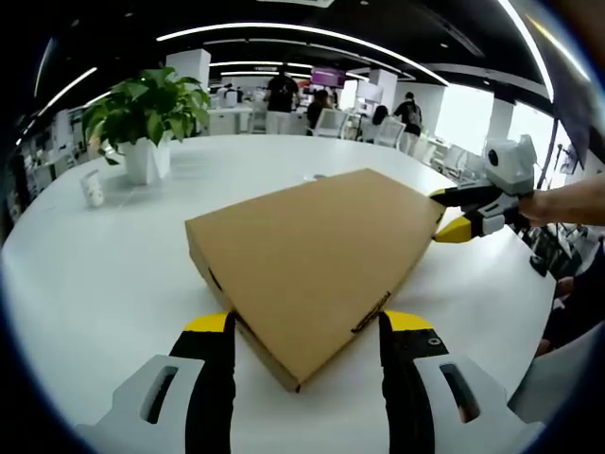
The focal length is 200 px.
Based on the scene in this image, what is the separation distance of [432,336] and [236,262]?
0.121 meters

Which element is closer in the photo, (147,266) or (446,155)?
(147,266)

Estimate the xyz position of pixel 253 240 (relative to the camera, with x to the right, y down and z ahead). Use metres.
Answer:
(-0.039, 0.010, 0.139)

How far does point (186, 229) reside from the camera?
150mm

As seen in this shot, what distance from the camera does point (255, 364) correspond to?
0.473ft

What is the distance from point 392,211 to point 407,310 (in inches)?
4.84

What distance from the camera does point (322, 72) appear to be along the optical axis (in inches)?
101.63

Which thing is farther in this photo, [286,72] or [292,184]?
[286,72]

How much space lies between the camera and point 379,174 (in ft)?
0.937

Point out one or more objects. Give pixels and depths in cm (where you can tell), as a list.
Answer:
- closed brown cardboard shoe box (312,250): 14.0 cm
- white round table (95,274)
- potted green plant (146,109)
- small white cup (92,188)

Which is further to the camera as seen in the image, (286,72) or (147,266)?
(286,72)

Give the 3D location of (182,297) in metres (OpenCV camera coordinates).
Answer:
(-0.144, 0.081, 0.185)

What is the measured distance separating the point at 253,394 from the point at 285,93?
114.43 inches

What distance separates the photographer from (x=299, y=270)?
12.4 centimetres

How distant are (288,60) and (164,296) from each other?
699.4cm

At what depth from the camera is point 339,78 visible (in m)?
2.705

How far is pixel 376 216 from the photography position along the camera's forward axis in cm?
18.8

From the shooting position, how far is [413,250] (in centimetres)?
15.5
